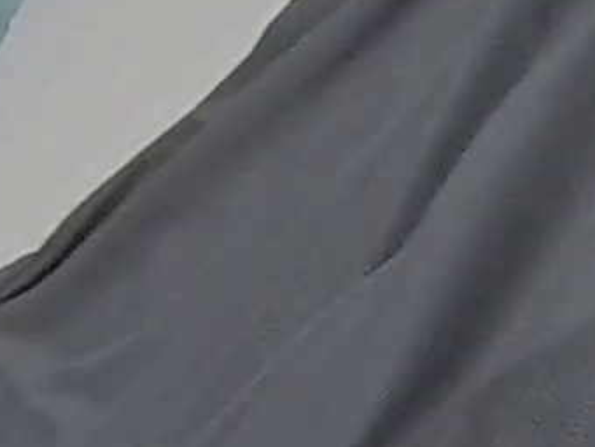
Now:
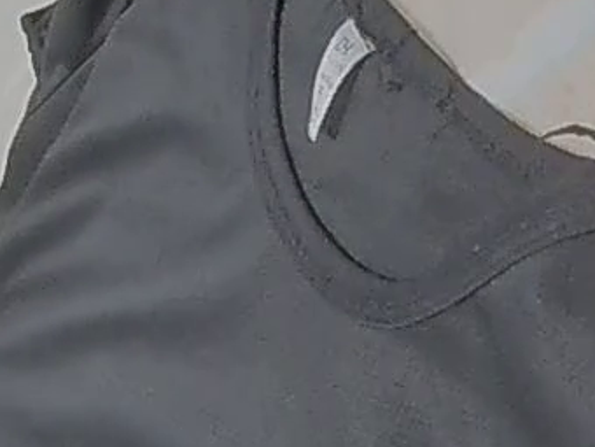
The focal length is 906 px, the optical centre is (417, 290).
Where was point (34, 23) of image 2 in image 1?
out of view
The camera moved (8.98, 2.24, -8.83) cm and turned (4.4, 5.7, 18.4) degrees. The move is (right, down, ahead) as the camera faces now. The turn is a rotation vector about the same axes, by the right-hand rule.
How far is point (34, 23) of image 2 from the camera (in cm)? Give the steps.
In image 1: out of view, so can't triangulate
Depth ≈ 45.8 cm
